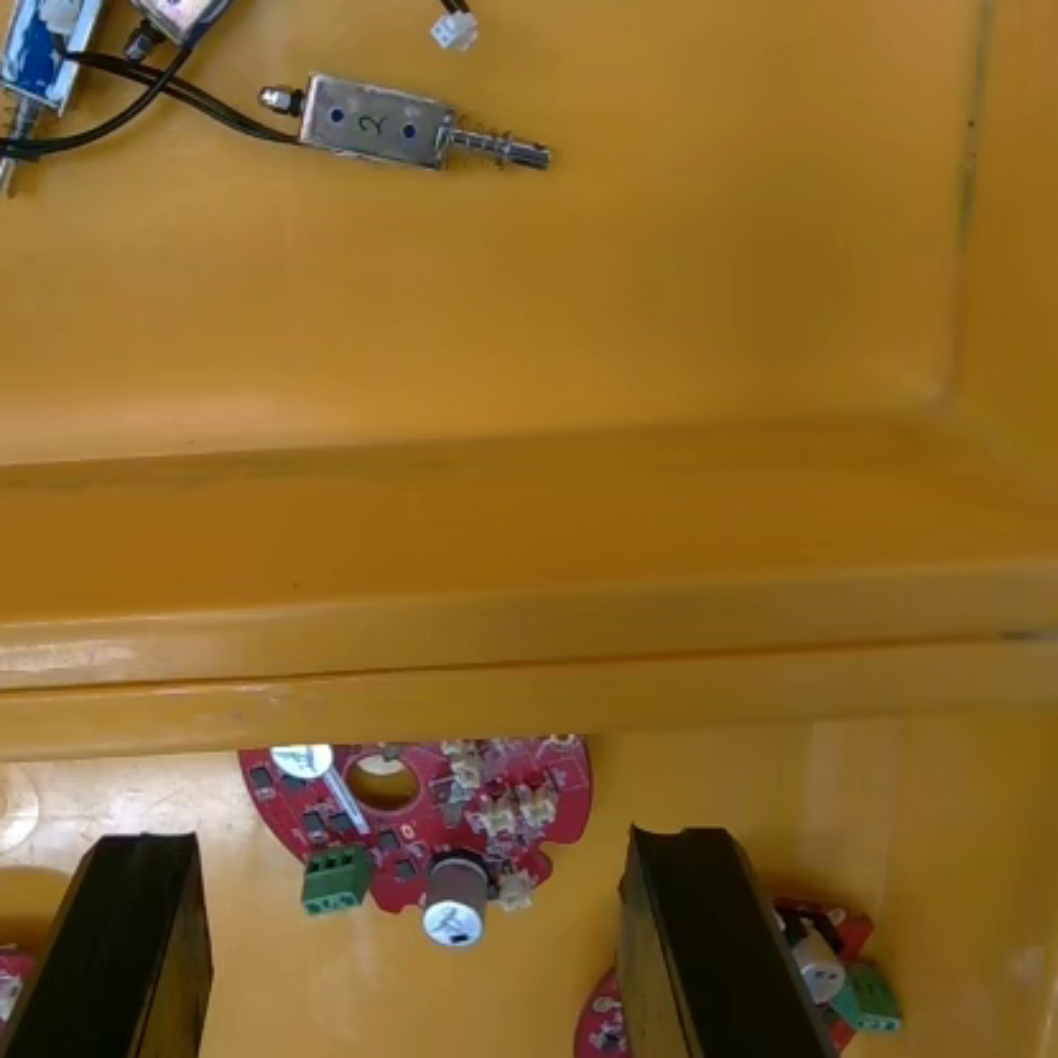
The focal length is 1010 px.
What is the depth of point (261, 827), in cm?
27.4
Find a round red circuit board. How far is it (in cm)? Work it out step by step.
Pixel: (472, 799)
Edges: (274, 832), (587, 820)
Span in pixels = sqrt((587 - 274)^2 + (832 - 820)^2) = 313 px
Physical span ≈ 8.4 cm
Depth = focal length * physical span / span in pixels = 1010 * 8.4 / 313 = 27.1 cm
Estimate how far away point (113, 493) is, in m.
0.228
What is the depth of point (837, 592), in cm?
18.0
